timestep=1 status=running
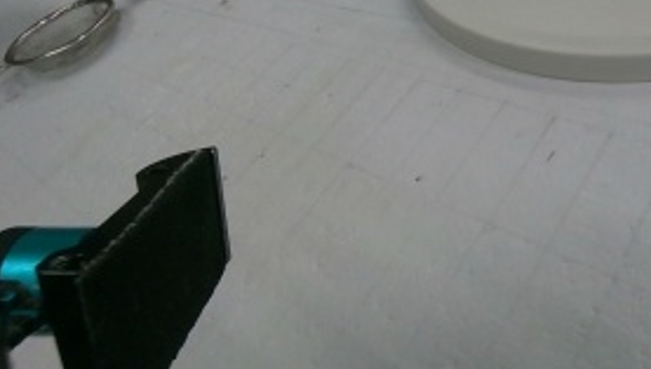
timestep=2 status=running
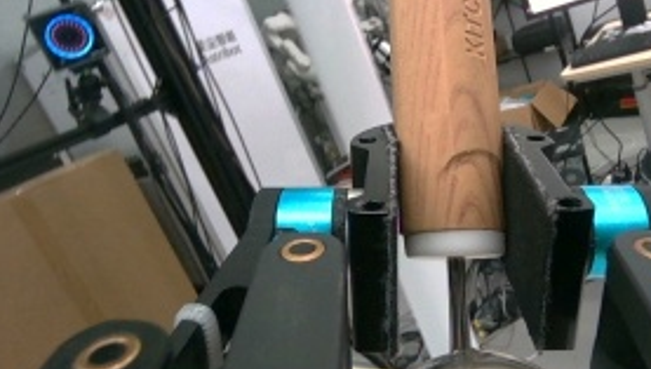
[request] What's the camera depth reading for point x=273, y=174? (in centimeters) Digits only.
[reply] 251.4
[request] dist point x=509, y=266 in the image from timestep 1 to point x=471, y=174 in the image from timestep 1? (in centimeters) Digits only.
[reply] 3.6
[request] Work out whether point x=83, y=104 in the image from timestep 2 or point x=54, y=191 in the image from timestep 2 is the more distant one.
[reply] point x=54, y=191 in the image from timestep 2
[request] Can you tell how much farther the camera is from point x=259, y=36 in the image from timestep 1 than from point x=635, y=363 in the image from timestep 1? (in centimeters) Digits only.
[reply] 15.4
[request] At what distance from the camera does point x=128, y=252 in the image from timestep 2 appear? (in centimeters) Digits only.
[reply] 209.8
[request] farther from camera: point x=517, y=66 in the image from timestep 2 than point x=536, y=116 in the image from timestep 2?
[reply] Yes
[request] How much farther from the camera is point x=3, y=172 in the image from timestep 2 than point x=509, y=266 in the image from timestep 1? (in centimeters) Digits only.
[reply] 105.8
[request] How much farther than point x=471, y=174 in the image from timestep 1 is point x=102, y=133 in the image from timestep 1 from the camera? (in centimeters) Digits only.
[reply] 9.8
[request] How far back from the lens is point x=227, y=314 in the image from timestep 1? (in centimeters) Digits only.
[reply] 16.9
